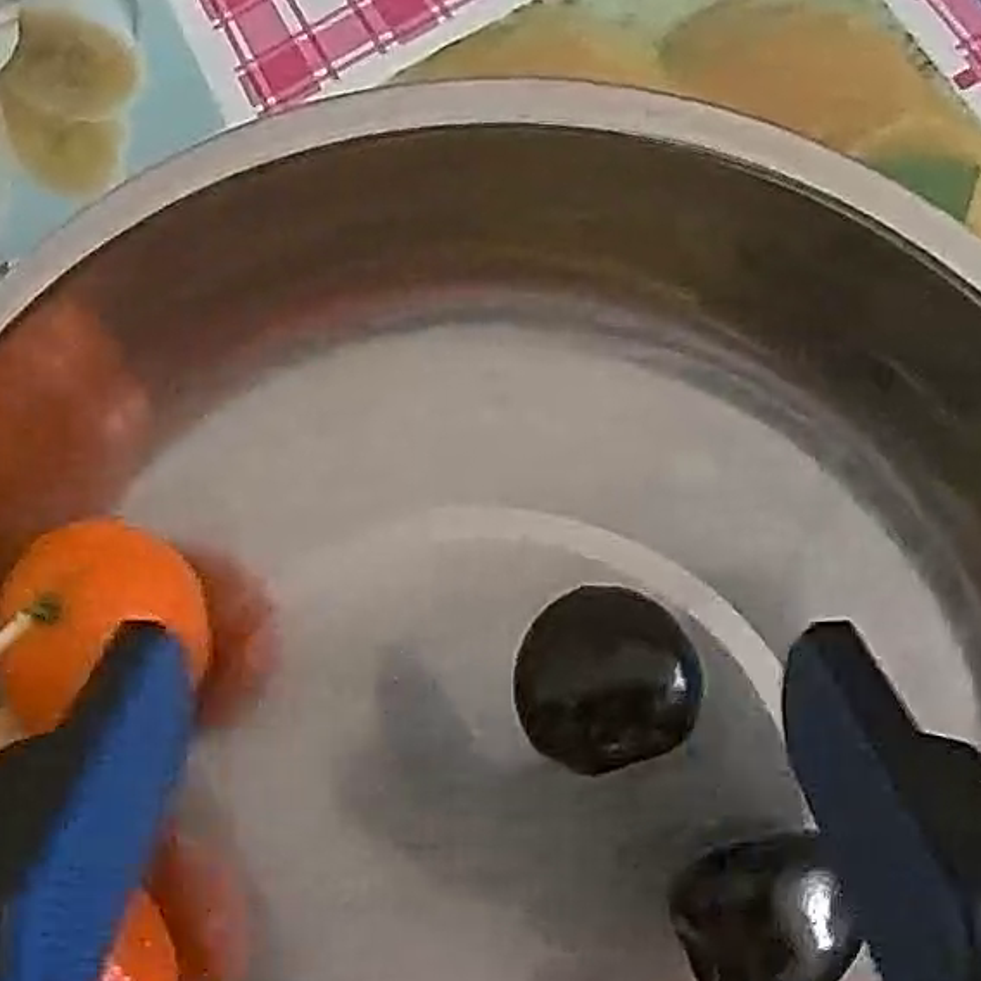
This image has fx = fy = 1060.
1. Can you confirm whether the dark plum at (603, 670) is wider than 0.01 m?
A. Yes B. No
A
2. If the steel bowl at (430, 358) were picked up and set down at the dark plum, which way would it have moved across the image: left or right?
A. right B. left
A
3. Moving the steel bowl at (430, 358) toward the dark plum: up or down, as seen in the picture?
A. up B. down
B
